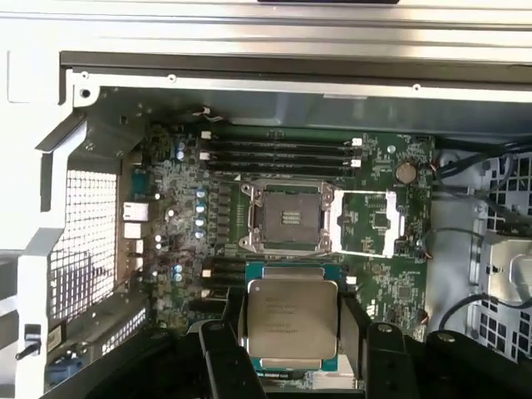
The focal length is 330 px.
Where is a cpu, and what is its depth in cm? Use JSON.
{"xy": [293, 317], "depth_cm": 15.5}
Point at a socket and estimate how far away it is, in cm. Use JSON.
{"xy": [287, 218], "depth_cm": 33.5}
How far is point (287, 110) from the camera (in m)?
0.274
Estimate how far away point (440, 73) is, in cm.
18.2
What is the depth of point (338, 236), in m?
0.327
